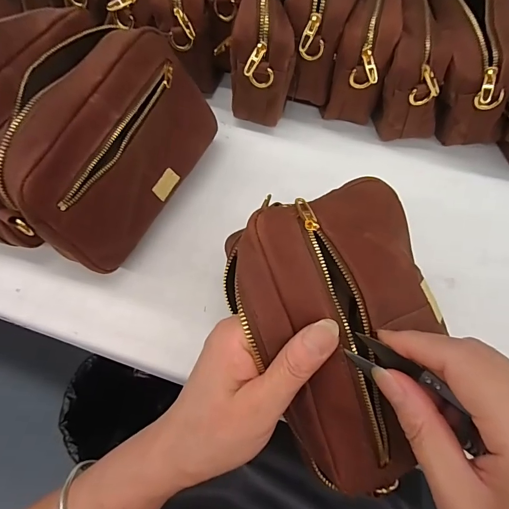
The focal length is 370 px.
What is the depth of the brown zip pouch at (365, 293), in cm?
23.5
